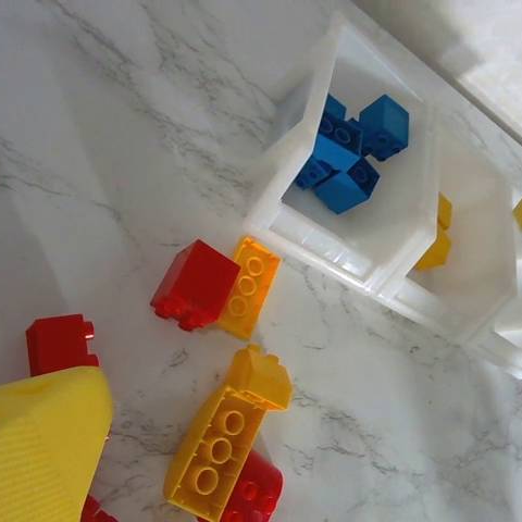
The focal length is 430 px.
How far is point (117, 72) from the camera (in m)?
0.277
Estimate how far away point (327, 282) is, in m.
0.348
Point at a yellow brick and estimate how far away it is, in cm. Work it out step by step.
Pixel: (250, 285)
Edge pixels: (228, 332), (262, 245)
Apparent size = √((262 - 228)² + (332 - 245)²) = 93 px
Real size ≈ 6.5 cm
Distance = focal length · real size / apparent size = 430 · 6.5 / 93 = 30.1 cm
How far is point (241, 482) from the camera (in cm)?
23.6
